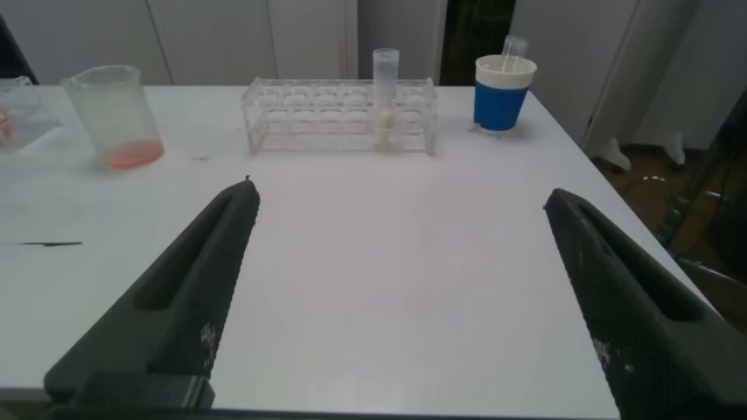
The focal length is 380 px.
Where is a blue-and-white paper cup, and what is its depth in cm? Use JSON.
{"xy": [502, 86], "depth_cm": 48.3}
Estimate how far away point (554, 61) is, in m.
1.470
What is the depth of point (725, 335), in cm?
6.9
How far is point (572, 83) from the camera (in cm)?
149.2
